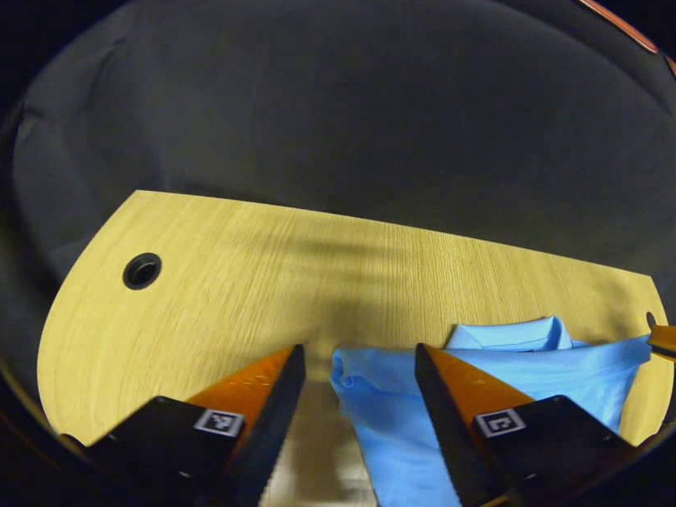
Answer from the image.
* **depth to pixel (444,309):** 25.3 centimetres
* **nearer of pixel (196,106) and pixel (470,117):** pixel (470,117)
* **closer one (pixel (552,398), pixel (237,363)):** pixel (552,398)
* **Distance (pixel (467,137), pixel (552,398)):** 22.8 centimetres
* **pixel (438,241) vs pixel (467,137) nearer:** pixel (467,137)
* **range pixel (444,309) to pixel (237,363):** 21.2 centimetres
